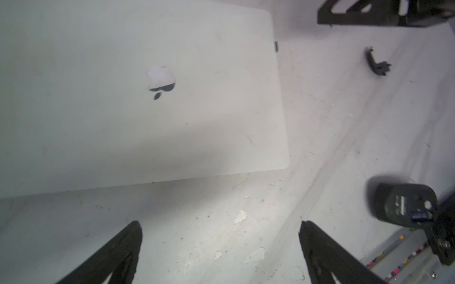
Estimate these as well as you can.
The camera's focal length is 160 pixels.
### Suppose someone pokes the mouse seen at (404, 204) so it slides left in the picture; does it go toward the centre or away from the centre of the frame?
toward the centre

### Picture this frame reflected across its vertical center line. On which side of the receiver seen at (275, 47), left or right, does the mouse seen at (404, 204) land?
left

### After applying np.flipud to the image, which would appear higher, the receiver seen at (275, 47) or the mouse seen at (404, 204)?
the mouse

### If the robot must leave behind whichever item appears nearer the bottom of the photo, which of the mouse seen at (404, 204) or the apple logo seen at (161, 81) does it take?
the apple logo

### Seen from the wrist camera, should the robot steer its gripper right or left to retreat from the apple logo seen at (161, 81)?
right

